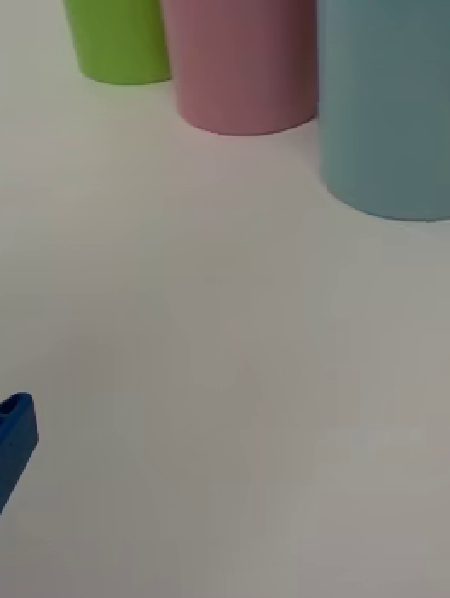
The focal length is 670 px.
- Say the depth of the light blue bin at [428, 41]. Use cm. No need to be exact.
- approx. 40 cm
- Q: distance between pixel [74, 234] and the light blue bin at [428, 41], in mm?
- approx. 291 mm
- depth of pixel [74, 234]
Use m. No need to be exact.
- approx. 0.52 m
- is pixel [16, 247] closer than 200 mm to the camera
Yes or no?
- no
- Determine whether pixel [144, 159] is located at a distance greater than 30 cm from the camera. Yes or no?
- yes
